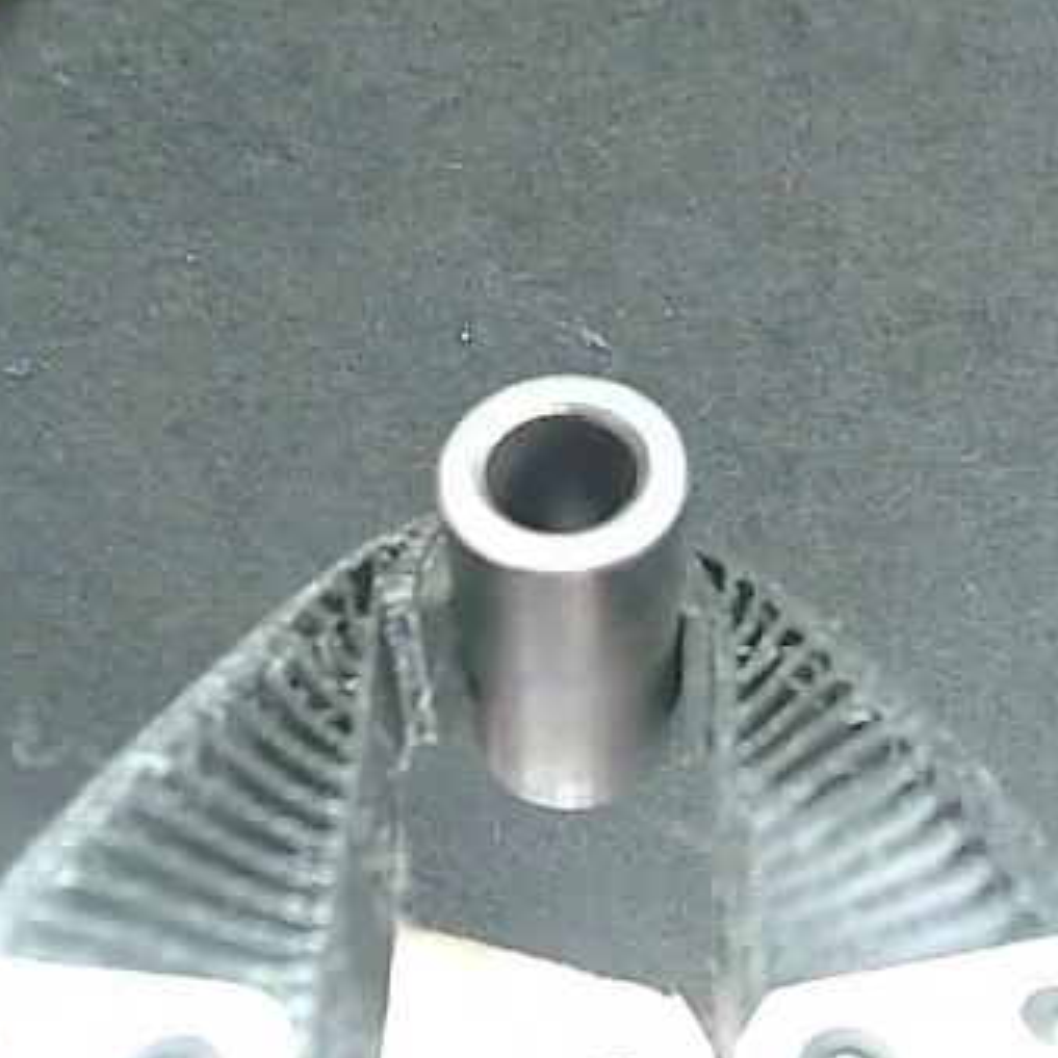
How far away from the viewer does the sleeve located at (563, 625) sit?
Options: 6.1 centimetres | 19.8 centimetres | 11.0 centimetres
11.0 centimetres
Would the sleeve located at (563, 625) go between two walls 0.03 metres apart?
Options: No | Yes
Yes
